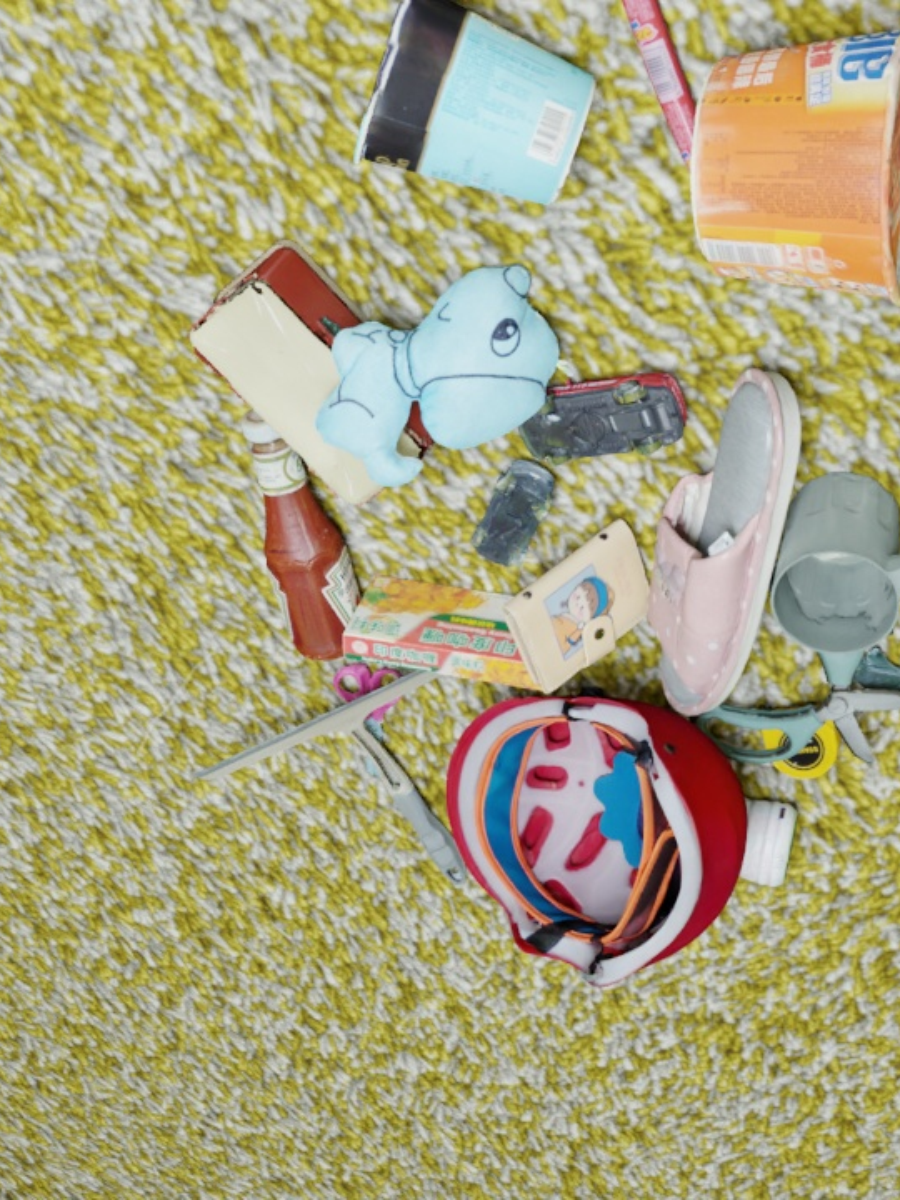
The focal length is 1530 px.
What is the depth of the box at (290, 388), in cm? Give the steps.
Edges: (208, 311), (379, 491)
Actual span across the line of sight ~ 16.9 cm
Apparent span = sqrt((379 - 208)**2 + (491 - 311)**2) = 248 px
Distance = focal length * actual span / apparent span = 1530 * 16.9 / 248 = 104.3 cm
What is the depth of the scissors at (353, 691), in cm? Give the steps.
Edges: (390, 667), (377, 776)
Actual span across the line of sight ~ 9.1 cm
Apparent span = sqrt((390 - 377)**2 + (776 - 667)**2) = 110 px
Distance = focal length * actual span / apparent span = 1530 * 9.1 / 110 = 126.6 cm
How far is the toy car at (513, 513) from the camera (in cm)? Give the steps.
Edges: (539, 463), (490, 561)
Actual span across the line of sight ~ 7.9 cm
Apparent span = sqrt((539 - 490)**2 + (561 - 463)**2) = 110 px
Distance = focal length * actual span / apparent span = 1530 * 7.9 / 110 = 109.9 cm
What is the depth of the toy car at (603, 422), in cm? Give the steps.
Edges: (519, 430), (686, 406)
Actual span across the line of sight ~ 11.4 cm
Apparent span = sqrt((686 - 519)**2 + (430 - 406)**2) = 169 px
Distance = focal length * actual span / apparent span = 1530 * 11.4 / 169 = 103.2 cm
